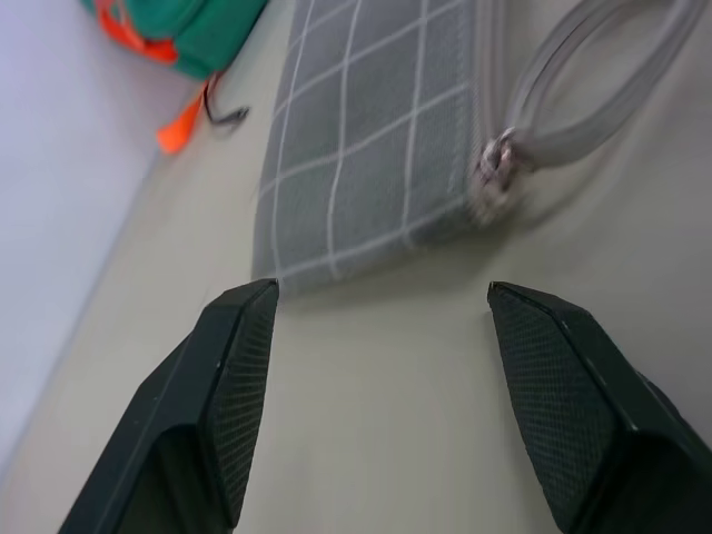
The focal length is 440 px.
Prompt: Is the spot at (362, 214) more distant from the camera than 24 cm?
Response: No

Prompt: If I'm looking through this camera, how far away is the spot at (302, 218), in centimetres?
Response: Close to 16.3 cm.

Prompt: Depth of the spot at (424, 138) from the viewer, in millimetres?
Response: The depth is 122 mm.

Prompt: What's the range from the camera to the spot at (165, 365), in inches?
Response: Its depth is about 2.6 in.

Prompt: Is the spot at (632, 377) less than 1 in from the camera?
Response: No

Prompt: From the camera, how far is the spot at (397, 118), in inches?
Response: I'd say 5.4 in.

